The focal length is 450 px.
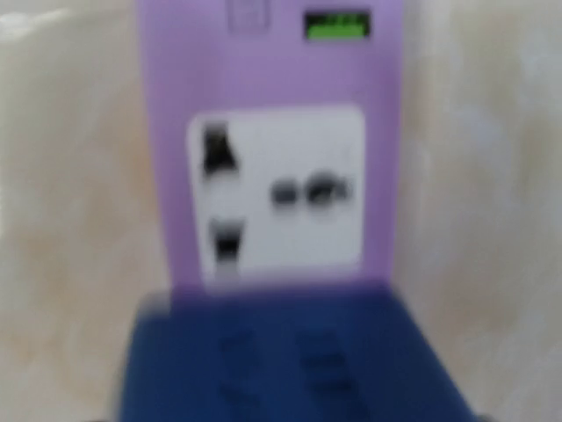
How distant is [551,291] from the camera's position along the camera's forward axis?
5.77 inches

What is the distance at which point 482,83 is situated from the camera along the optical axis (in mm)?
114

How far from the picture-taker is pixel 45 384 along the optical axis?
0.13 metres

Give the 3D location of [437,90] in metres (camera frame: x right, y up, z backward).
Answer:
(0.043, 0.032, -0.113)

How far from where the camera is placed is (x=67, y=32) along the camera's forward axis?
9.4 centimetres

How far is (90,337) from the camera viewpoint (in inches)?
4.88

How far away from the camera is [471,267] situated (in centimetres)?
13.6

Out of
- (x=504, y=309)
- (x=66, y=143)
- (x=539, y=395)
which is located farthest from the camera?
(x=539, y=395)

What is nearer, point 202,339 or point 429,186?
point 202,339

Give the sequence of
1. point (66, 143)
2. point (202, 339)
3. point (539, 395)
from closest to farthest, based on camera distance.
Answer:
point (202, 339) < point (66, 143) < point (539, 395)

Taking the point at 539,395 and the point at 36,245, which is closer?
the point at 36,245

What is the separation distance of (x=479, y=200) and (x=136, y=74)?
0.10 metres

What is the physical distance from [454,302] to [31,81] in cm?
13.9

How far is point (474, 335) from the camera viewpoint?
0.484 ft

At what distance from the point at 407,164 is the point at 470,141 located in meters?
0.02

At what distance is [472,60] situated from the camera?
0.11m

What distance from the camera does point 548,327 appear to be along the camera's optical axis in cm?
15.3

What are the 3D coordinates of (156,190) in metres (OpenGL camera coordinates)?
(-0.030, 0.005, -0.111)

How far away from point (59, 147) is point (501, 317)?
5.91 inches

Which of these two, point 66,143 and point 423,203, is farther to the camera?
point 423,203

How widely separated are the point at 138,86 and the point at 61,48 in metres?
0.02

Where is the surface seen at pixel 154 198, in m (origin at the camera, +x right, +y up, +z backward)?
(-0.031, 0.003, -0.112)

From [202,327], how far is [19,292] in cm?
6.5
